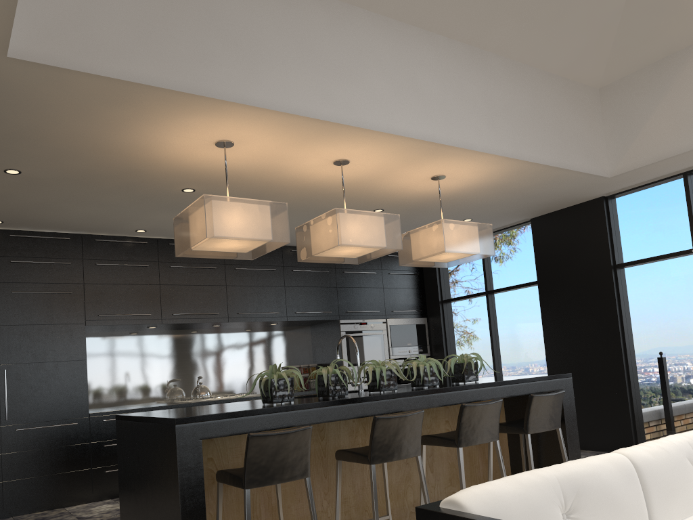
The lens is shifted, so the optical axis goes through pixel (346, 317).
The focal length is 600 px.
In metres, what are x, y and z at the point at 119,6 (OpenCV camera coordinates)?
(-1.13, -1.54, 2.97)

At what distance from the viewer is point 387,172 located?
4652 millimetres

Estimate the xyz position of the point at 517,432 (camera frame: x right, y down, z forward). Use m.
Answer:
(1.22, 0.82, 4.28)

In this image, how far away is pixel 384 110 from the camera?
388 centimetres

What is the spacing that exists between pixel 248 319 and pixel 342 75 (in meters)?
3.38

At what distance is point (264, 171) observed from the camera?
14.5ft

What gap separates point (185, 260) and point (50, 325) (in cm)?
145

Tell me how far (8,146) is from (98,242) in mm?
2207

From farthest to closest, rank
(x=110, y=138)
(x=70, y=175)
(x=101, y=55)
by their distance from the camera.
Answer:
(x=70, y=175) → (x=110, y=138) → (x=101, y=55)

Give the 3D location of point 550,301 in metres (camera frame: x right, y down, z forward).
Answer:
(2.20, -0.17, 6.43)

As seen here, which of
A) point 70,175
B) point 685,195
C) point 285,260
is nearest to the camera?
point 70,175

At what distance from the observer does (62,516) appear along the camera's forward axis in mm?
4938

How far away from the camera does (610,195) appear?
232 inches

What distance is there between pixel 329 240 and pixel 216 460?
5.17 feet

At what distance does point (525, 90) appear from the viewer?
475 centimetres

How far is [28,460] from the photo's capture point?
5209 millimetres

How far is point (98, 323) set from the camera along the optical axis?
18.6 feet

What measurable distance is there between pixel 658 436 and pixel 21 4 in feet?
19.1

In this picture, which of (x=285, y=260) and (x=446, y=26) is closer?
(x=446, y=26)

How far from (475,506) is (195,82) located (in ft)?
8.29

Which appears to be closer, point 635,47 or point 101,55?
point 101,55

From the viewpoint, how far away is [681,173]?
210 inches

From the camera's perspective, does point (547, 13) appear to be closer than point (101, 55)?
No
